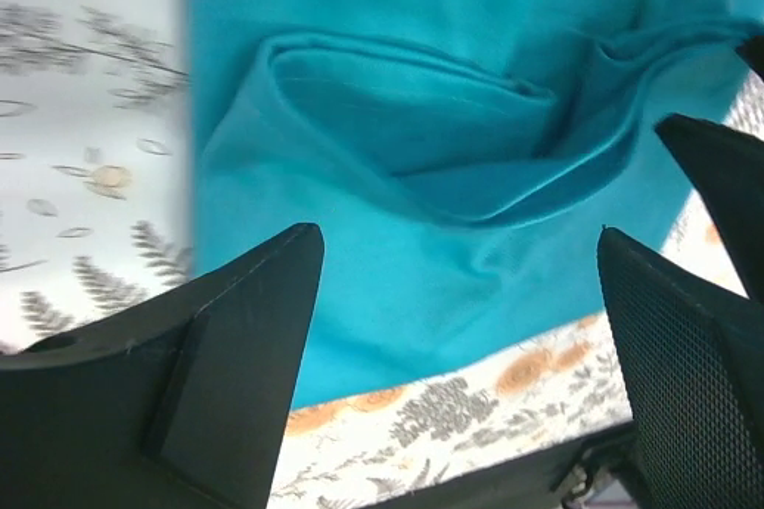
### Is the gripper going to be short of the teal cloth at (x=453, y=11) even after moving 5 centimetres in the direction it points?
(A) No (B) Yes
B

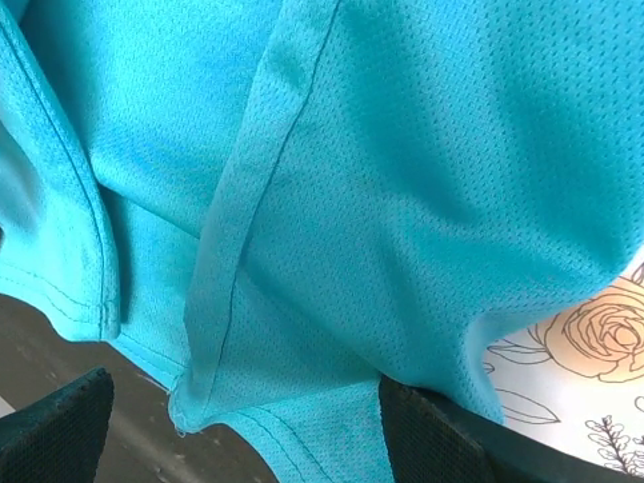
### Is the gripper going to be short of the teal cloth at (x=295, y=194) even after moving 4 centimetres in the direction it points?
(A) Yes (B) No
B

